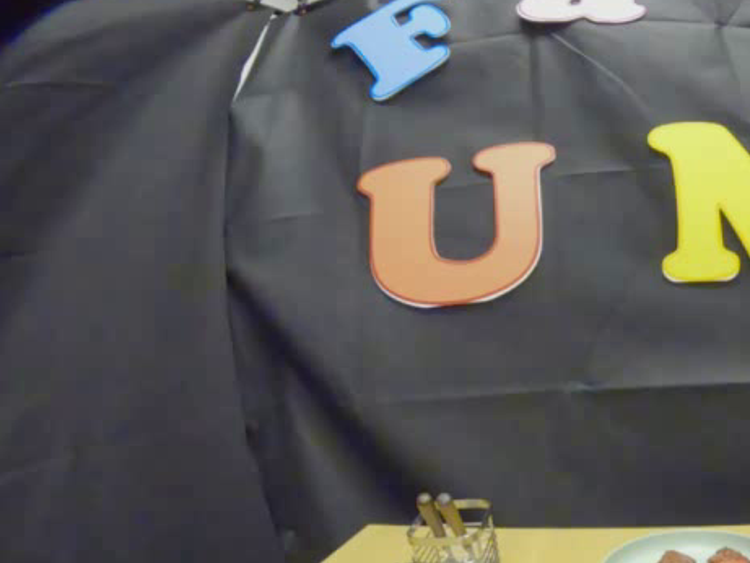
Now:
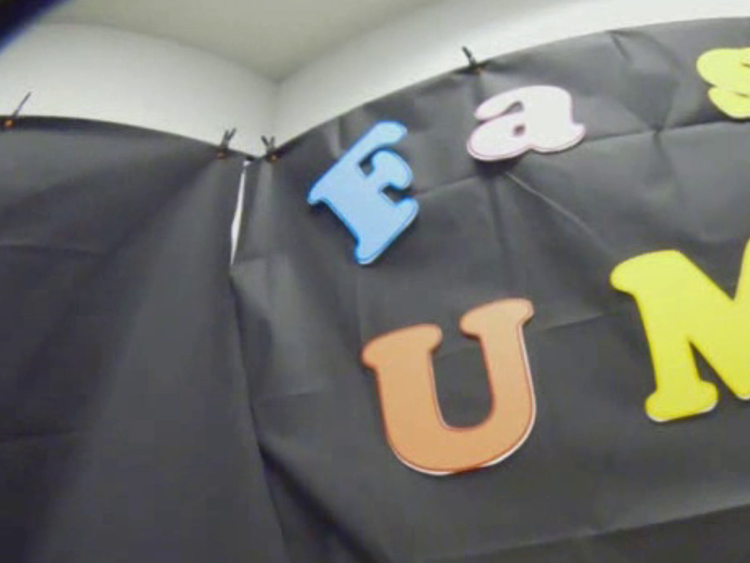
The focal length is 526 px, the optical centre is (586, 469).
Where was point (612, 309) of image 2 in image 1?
[642, 166]
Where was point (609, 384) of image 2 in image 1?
[626, 237]
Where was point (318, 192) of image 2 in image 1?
[343, 38]
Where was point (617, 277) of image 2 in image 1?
[654, 137]
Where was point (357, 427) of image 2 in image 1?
[338, 252]
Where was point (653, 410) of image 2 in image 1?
[669, 269]
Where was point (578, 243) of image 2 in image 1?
[618, 102]
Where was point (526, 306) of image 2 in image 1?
[549, 151]
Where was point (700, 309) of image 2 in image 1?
[736, 182]
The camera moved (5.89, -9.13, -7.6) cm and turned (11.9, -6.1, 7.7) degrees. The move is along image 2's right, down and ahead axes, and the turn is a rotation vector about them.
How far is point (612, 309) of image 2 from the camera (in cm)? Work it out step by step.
In image 1: (642, 166)
Lens distortion: too large to triangulate
Depth ~ 83.0 cm
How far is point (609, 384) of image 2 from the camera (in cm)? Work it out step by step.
In image 1: (626, 237)
Lens distortion: too large to triangulate
Depth ~ 84.1 cm
